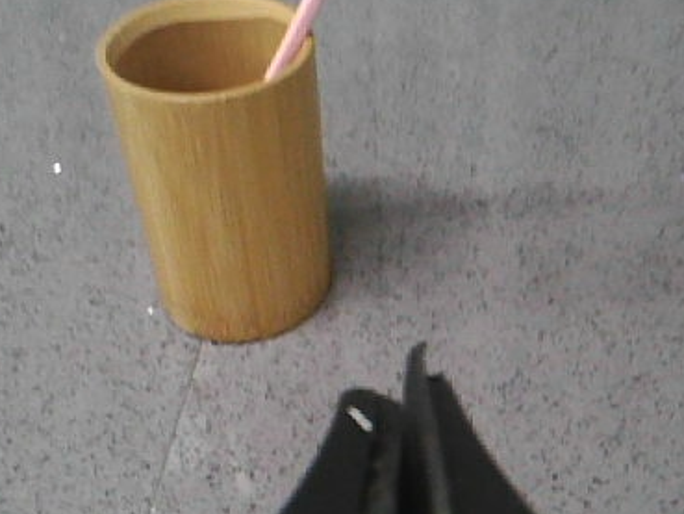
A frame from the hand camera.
Relative to where the hand is now, is the wooden cylinder left or right?
A. left B. right
A.
What is the remaining forward travel for the fingers to reach the wooden cylinder?
A. 31 cm B. 22 cm
B.
